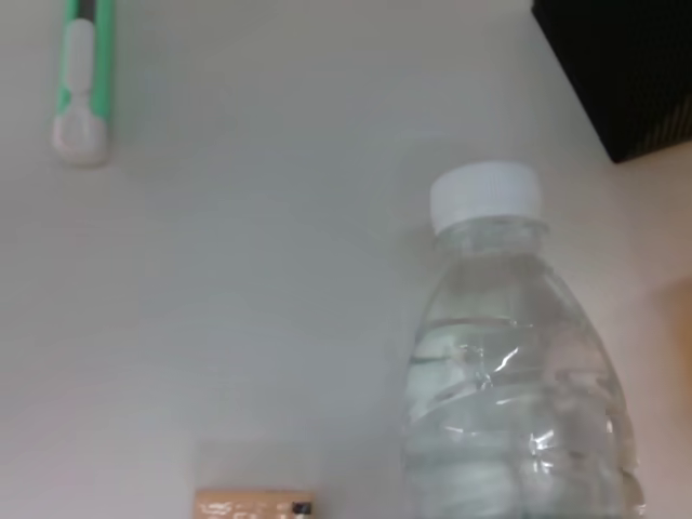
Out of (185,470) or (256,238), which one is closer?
(185,470)

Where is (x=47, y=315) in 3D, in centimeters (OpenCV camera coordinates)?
(-9.3, 1.6, 20.1)

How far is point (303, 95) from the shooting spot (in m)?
0.234

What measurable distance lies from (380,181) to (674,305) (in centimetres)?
10.8

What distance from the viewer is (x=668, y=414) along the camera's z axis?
211 millimetres

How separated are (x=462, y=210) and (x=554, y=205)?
62mm

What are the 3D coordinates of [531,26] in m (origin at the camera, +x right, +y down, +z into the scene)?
(0.068, -0.090, 0.254)

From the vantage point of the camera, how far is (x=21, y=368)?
0.641 ft

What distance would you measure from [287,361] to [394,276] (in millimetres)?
45

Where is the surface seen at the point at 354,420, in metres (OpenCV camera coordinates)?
(0.000, 0.049, 0.200)

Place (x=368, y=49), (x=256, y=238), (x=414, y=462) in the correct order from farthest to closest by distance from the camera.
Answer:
(x=368, y=49), (x=256, y=238), (x=414, y=462)

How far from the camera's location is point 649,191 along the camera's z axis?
0.775ft

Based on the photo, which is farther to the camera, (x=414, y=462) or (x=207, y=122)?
(x=207, y=122)

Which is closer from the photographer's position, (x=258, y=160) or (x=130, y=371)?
(x=130, y=371)

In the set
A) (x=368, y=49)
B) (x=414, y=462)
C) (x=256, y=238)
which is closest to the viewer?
(x=414, y=462)

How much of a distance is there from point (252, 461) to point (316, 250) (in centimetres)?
6.9

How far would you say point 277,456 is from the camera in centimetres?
19.5

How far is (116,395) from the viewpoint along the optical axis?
0.642ft

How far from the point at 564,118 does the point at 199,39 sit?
0.136 m

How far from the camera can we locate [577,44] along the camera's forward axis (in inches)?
9.24

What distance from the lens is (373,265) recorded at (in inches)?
8.53

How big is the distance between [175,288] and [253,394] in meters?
0.042

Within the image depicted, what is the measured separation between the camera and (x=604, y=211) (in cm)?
23.2
